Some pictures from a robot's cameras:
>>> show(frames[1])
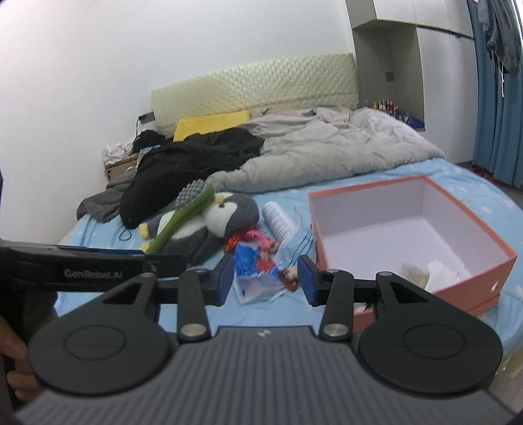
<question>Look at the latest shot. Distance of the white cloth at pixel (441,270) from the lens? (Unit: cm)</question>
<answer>35.1cm or so.</answer>
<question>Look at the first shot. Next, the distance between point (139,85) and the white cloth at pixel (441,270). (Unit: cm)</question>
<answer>Around 249.2cm.</answer>
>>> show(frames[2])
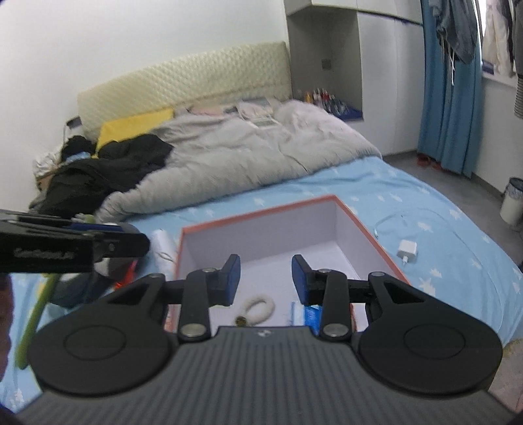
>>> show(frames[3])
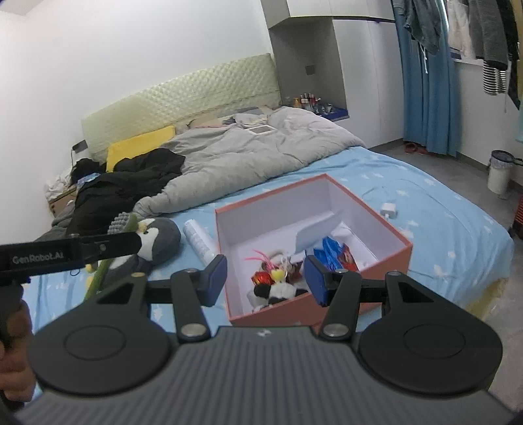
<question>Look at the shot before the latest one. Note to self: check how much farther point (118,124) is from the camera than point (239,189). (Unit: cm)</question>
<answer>Point (118,124) is farther by 87.1cm.</answer>
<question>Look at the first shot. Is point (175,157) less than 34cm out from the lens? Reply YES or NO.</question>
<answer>NO</answer>
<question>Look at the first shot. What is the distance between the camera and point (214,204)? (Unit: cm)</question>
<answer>That's 59.7cm.</answer>
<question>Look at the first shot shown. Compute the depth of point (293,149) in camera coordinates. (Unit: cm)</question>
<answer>It's about 86.8cm away.</answer>
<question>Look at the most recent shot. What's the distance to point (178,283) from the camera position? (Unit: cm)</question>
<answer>8.2cm or so.</answer>
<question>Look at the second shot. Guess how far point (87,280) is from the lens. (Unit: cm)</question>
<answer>Its depth is about 41.3cm.</answer>
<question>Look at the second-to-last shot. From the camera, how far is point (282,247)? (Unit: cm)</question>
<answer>Estimated at 50.2cm.</answer>
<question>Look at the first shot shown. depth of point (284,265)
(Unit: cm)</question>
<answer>50.4cm, roughly.</answer>
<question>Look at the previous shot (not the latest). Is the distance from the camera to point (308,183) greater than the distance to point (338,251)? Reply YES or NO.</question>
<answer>YES</answer>
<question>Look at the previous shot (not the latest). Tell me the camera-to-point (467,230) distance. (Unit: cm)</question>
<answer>Depth: 45.5cm.</answer>
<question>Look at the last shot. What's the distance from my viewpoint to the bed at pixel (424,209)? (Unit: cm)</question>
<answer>Estimated at 57.1cm.</answer>
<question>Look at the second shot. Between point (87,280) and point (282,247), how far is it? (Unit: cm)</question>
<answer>Straight line: 45.1cm.</answer>
